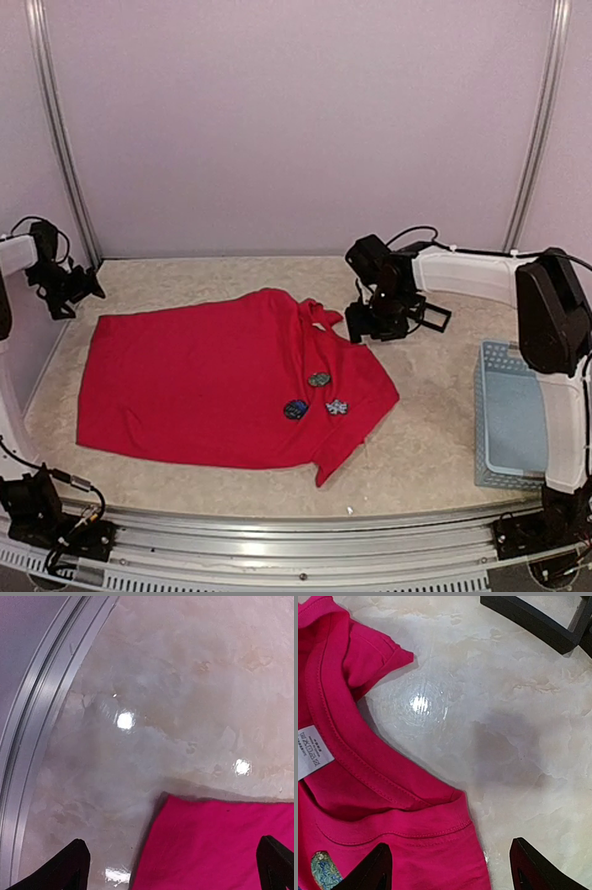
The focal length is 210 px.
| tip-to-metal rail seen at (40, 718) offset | Left 8.5 centimeters, up 4.8 centimeters, forward 5.6 centimeters. |
